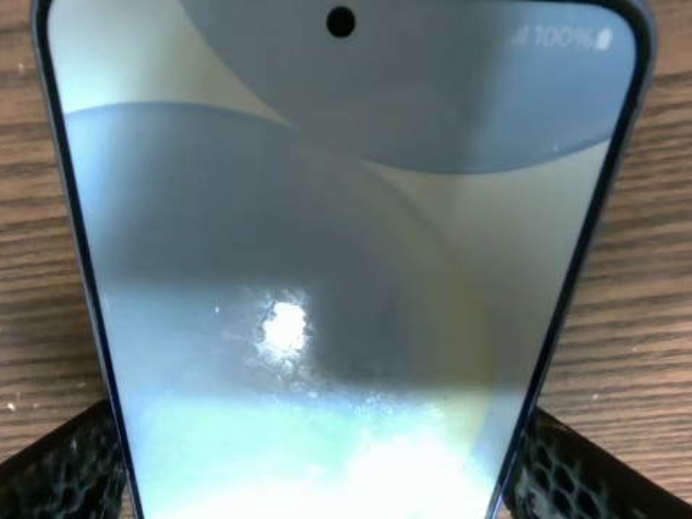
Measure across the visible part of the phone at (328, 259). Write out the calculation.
Actual size ≈ 7.4 cm
Endpoints: (80, 259), (583, 259)
Size in the image = 583 - 80 = 503 px
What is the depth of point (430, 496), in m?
0.089
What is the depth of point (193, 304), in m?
0.072
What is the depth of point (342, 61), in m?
0.056
